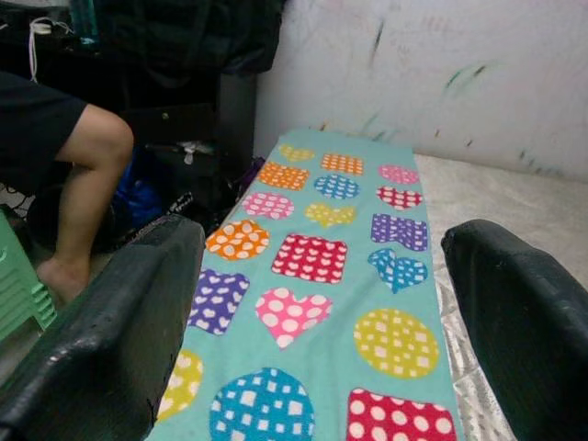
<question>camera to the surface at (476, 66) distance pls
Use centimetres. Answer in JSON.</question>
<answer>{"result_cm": 125.3}</answer>
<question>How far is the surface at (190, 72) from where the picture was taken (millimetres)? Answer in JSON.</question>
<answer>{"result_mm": 1030}</answer>
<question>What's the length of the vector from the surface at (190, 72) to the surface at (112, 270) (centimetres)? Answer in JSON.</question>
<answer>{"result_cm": 107.8}</answer>
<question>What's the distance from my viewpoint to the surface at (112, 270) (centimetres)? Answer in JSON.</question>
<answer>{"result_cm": 6.6}</answer>
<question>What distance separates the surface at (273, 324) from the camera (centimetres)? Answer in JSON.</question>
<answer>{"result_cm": 58.9}</answer>
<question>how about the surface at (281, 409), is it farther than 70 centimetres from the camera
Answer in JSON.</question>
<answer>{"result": false}</answer>
